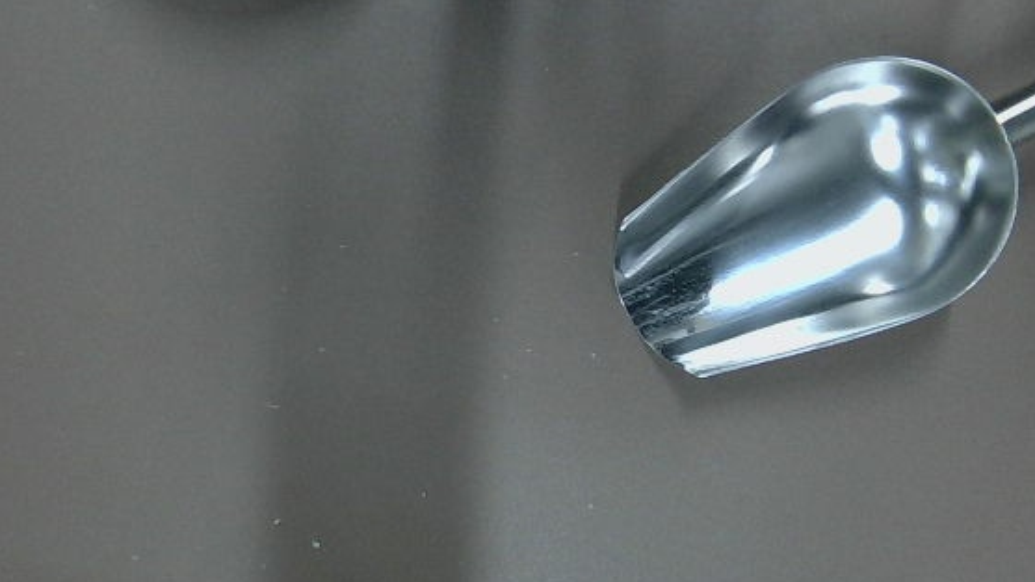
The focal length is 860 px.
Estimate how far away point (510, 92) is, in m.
0.353
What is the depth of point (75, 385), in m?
0.367
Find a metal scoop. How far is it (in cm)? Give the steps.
Location: (855, 207)
Opposite edges: (834, 68), (912, 318)
Apparent span = √((912 - 834)² + (318 - 68)²) = 262 px
Actual span ≈ 9.6 cm
Depth = focal length × actual span / apparent span = 860 × 9.6 / 262 = 31.5 cm
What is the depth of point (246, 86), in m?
0.359
